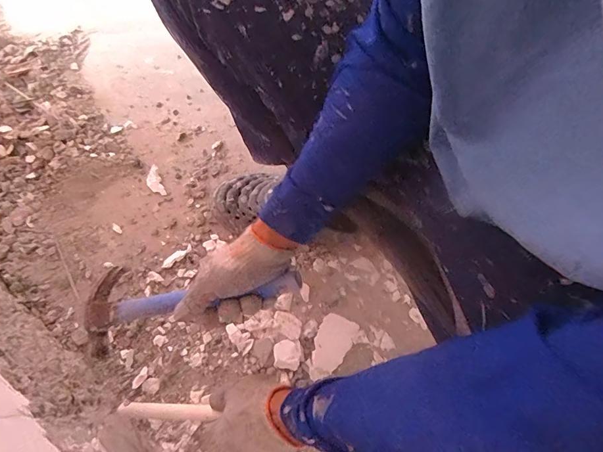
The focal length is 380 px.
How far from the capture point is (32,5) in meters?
1.12

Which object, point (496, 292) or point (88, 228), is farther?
point (88, 228)

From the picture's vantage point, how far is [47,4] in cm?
116.6

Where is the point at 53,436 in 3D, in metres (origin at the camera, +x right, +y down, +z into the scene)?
(-0.268, 0.227, 0.399)

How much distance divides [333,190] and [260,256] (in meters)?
0.11

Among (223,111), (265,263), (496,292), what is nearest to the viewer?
(496,292)

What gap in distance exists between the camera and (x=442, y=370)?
0.927 ft

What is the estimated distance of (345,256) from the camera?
697 millimetres

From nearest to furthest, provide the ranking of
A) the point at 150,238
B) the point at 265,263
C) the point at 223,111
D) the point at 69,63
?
1. the point at 265,263
2. the point at 150,238
3. the point at 223,111
4. the point at 69,63

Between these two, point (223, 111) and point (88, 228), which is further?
point (223, 111)

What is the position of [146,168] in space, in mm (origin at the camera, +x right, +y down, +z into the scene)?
(-329, -122, 790)

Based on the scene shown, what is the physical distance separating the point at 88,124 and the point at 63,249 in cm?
29.3

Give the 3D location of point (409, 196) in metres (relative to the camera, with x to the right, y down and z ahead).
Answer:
(0.112, -0.031, 0.400)

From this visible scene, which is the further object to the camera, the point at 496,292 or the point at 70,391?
the point at 70,391

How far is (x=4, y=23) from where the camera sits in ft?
3.33

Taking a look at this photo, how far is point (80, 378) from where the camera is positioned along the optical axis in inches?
23.33

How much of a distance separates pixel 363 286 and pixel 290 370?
188 mm

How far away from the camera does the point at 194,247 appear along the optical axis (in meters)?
0.71

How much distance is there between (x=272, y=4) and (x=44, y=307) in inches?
24.98

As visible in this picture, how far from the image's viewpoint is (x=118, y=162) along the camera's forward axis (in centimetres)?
79.0

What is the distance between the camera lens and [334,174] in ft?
1.29

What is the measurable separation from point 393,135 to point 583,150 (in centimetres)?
19.8

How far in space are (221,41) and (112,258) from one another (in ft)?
1.60
